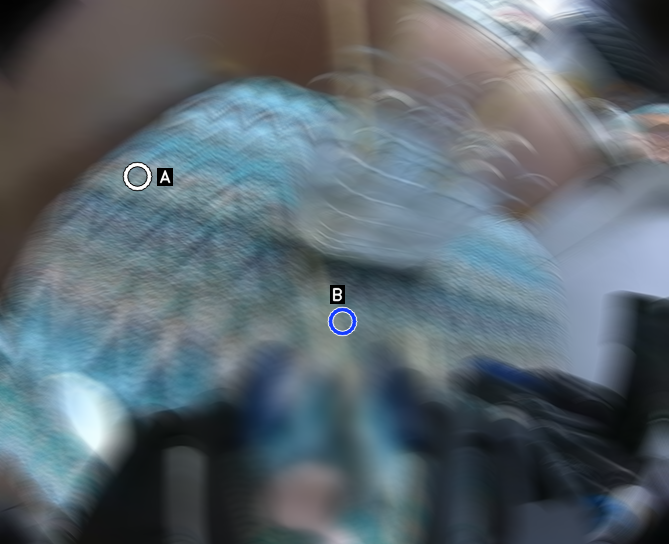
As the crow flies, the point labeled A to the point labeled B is 0.215 m.
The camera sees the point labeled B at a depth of 0.181 m.
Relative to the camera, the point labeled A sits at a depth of 0.162 m.
